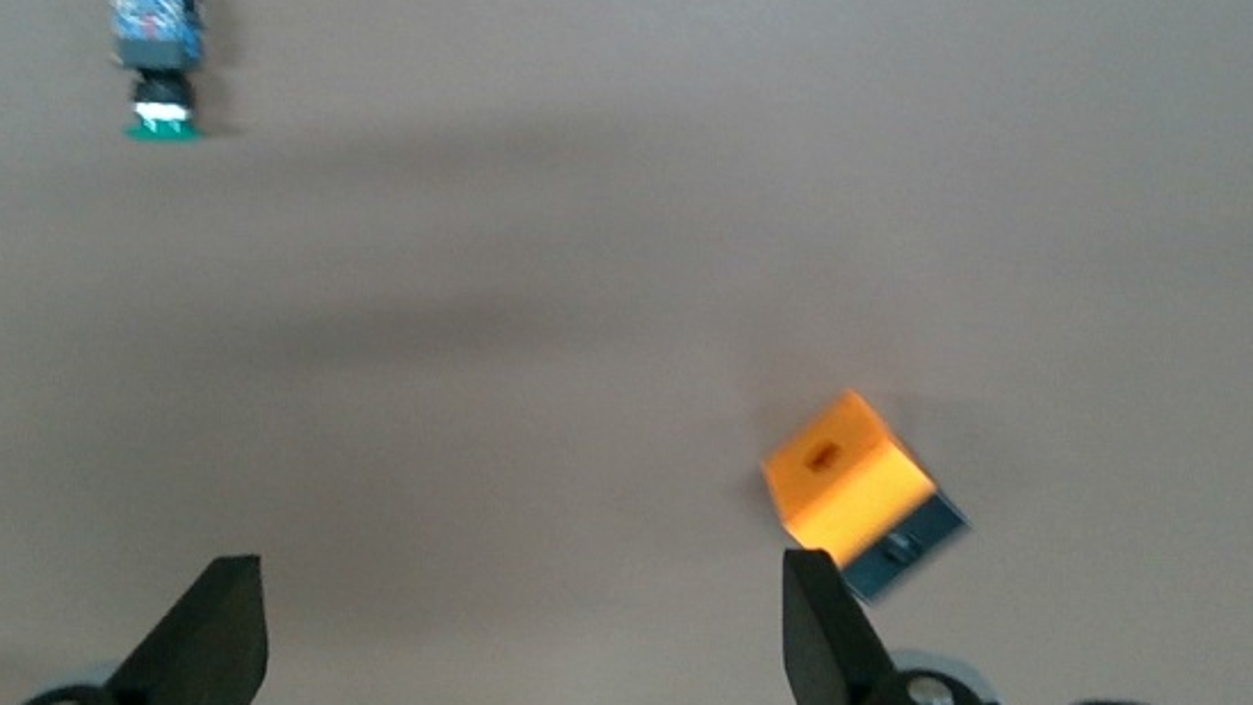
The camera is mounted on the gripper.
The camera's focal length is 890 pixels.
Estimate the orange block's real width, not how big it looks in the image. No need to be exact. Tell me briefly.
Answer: Roughly 74 millimeters.
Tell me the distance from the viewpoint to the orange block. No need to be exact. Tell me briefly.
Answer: About 457 millimeters.
